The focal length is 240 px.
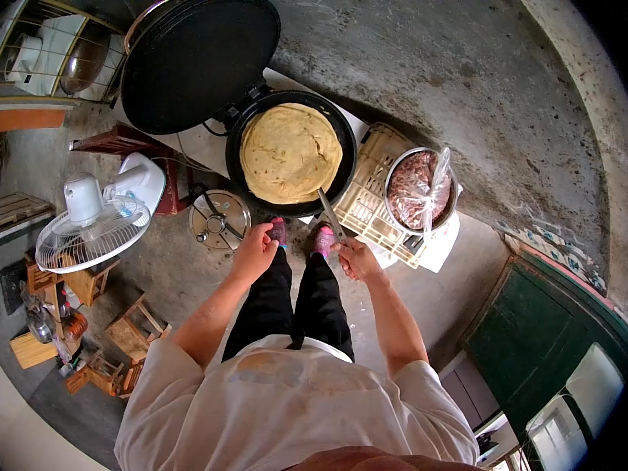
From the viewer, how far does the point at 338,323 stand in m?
0.72

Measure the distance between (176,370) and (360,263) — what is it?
15.89 inches

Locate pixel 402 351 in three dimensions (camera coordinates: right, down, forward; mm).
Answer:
(169, 211, 387)

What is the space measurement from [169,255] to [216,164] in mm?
838

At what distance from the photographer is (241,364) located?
29.3 centimetres

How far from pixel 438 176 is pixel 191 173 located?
0.98 m

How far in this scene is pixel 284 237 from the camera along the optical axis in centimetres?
113.8

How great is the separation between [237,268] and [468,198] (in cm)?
86.2

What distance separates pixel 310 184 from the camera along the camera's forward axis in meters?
0.55

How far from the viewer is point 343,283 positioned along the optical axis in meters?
1.36

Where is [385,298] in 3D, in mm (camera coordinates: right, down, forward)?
(149, 127, 467)

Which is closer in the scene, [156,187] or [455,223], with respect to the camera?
[156,187]

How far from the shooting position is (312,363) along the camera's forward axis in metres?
0.31

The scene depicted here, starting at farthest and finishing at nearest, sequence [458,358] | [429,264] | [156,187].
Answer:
[458,358]
[429,264]
[156,187]

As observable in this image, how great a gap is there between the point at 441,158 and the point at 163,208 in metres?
0.98

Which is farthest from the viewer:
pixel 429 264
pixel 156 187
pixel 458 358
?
pixel 458 358

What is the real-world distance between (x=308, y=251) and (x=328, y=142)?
2.403ft

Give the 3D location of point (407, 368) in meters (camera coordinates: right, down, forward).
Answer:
(0.159, 0.214, 0.328)

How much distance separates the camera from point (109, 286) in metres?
1.15

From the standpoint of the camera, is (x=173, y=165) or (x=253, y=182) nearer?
(x=253, y=182)

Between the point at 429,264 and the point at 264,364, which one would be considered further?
the point at 429,264

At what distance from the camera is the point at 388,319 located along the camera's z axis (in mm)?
443

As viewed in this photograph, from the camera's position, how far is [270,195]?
0.58 metres
